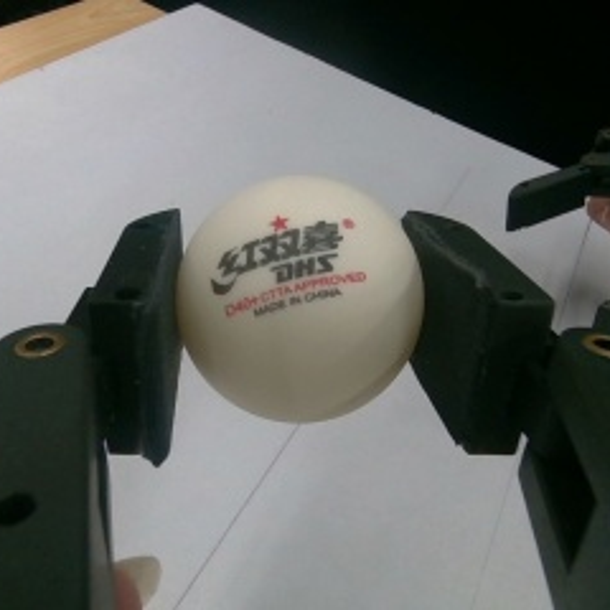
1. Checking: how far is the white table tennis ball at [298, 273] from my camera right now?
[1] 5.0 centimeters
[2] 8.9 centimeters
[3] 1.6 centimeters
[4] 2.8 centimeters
[2] 8.9 centimeters
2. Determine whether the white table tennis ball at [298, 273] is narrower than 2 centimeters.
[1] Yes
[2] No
[2] No
